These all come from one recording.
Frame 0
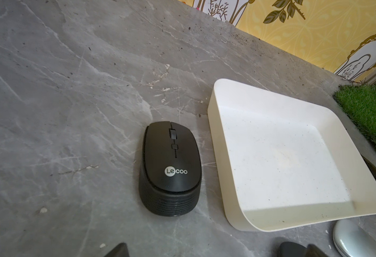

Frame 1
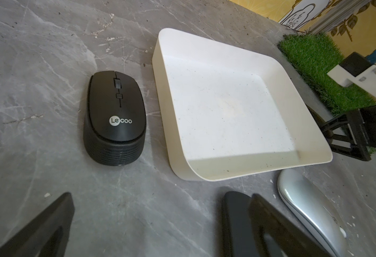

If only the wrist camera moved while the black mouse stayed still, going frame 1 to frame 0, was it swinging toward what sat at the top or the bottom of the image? The top
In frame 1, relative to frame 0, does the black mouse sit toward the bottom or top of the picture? Top
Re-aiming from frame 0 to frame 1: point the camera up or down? Down
